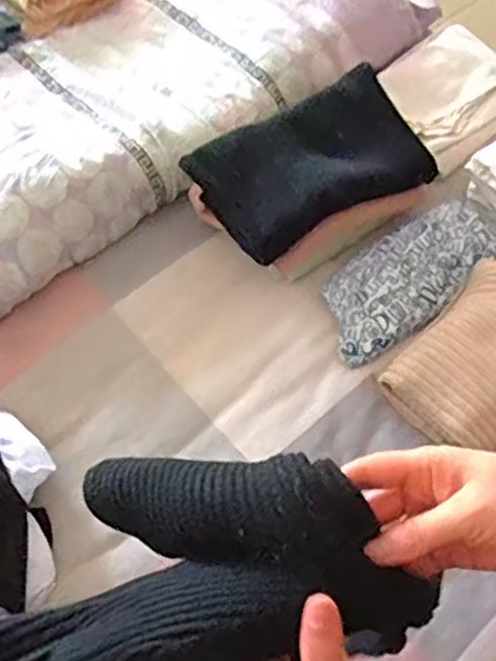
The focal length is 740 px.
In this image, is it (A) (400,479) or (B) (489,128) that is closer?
(A) (400,479)

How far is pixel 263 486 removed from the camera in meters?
0.394

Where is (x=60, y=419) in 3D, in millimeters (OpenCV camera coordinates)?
(-234, 111, 919)

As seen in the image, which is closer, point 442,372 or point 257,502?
point 257,502

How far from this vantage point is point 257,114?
3.462 feet

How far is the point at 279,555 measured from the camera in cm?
38.0

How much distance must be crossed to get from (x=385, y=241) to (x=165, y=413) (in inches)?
14.65

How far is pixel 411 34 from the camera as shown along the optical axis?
118.3 cm

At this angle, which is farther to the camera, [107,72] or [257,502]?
[107,72]

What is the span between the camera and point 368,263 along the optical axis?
985 mm

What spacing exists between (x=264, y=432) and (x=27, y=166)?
45.8cm

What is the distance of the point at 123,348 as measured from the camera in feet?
3.170

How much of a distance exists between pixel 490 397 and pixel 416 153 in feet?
1.119

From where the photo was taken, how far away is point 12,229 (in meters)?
0.939

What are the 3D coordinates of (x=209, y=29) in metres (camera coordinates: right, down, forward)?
(-0.056, -0.445, 1.109)

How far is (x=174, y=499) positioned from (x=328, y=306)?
22.68 inches

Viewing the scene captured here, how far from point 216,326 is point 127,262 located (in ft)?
0.516

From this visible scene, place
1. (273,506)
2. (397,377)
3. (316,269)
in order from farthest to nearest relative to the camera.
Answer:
(316,269) → (397,377) → (273,506)

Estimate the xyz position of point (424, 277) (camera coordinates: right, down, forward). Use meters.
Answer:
(0.237, -0.070, 0.987)

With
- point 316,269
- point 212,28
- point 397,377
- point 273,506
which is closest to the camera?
point 273,506

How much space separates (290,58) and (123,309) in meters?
0.439

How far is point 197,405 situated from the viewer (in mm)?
932

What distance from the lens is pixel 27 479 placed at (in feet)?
2.722
